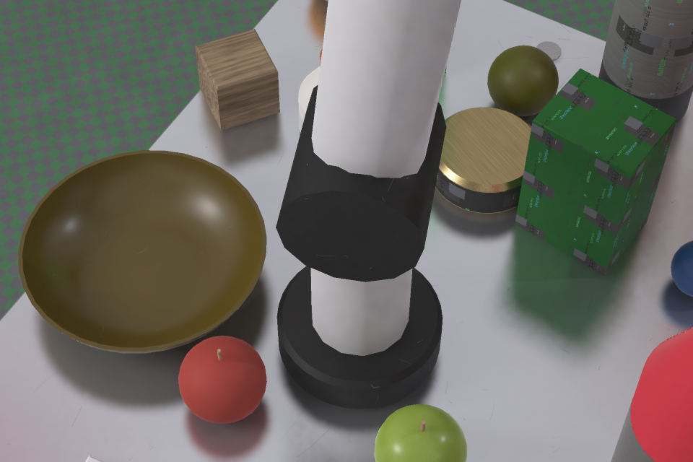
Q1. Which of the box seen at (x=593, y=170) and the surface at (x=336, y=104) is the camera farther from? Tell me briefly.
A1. The box seen at (x=593, y=170) is further away.

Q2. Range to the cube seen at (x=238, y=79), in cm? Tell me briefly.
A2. 109.1 cm.

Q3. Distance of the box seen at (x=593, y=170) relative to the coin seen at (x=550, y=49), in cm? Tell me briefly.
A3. approx 23.8 cm

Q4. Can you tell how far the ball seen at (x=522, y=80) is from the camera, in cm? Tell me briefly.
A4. I'd estimate 109.4 cm.

